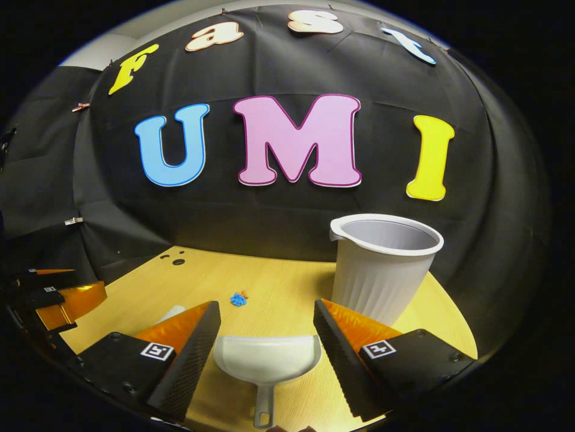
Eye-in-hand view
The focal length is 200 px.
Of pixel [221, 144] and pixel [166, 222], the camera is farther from pixel [166, 222].
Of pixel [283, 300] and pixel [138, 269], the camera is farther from pixel [138, 269].
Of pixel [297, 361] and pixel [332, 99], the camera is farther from pixel [332, 99].
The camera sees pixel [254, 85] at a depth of 416 millimetres.
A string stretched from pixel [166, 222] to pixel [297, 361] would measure 696 millimetres.
